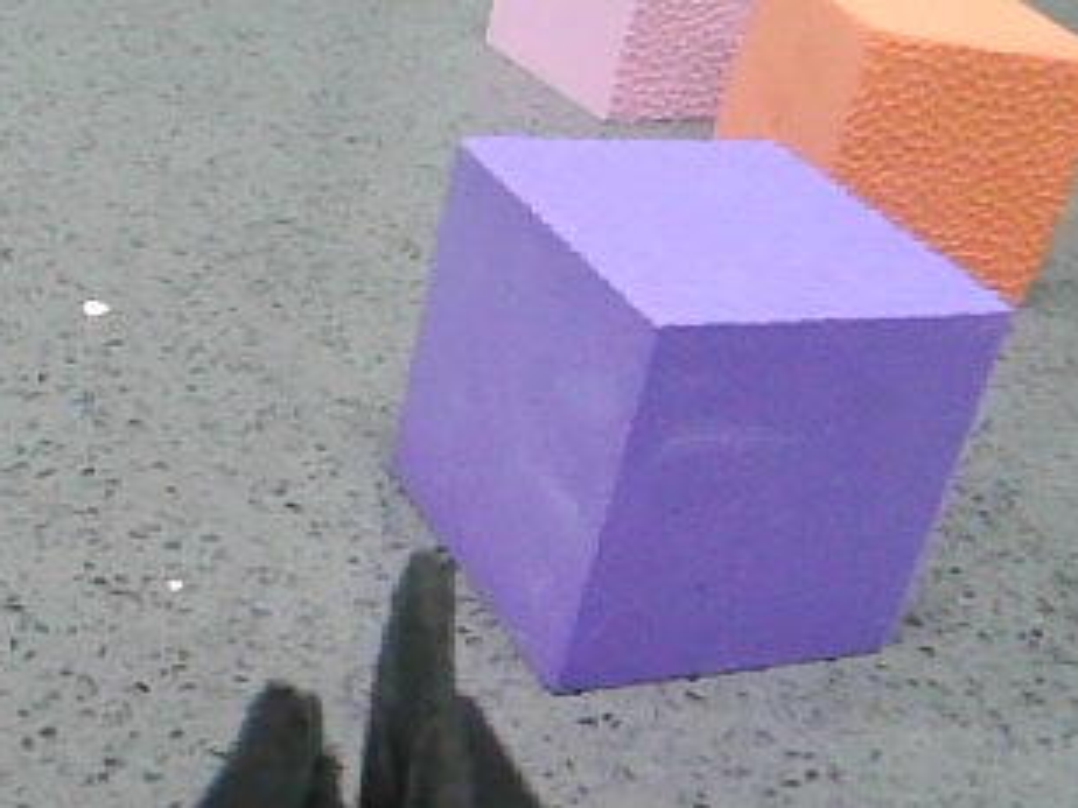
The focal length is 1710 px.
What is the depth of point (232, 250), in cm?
35.3
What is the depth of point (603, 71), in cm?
46.7
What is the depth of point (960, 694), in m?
0.260
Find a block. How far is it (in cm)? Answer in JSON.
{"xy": [698, 383], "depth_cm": 22.2}
